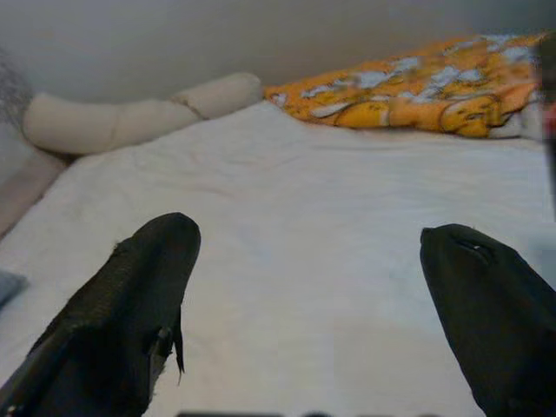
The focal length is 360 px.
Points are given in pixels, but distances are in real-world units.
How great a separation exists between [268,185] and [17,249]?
19.18 inches

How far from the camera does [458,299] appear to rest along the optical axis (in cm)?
8.2

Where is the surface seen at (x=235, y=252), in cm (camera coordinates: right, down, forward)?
(-6.2, 5.9, 50.3)

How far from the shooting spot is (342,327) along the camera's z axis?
1.163ft

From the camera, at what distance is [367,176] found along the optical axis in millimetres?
603

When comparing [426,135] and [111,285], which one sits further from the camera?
[426,135]

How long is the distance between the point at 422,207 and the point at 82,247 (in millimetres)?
560

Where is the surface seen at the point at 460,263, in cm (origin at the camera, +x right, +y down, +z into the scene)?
(4.2, 1.2, 8.2)

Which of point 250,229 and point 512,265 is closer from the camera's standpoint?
point 512,265

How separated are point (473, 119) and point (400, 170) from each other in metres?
0.17

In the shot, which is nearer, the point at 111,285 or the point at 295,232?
the point at 111,285

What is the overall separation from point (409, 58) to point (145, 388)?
1365mm

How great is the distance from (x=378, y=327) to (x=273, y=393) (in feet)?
0.38

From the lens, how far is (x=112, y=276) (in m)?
0.07

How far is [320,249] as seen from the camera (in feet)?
1.53

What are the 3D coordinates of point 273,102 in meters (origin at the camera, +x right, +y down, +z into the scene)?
(-0.022, -0.349, 1.144)

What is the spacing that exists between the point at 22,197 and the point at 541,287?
1048 mm

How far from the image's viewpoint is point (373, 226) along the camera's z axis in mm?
482

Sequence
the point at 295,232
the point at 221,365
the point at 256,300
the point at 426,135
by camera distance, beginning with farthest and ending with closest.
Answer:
the point at 426,135, the point at 295,232, the point at 256,300, the point at 221,365

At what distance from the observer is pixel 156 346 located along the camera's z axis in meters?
0.07

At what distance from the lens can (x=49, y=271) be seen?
57.2 centimetres

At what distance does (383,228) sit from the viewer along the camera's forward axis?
0.47m

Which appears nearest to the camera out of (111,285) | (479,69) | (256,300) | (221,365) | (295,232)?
(111,285)
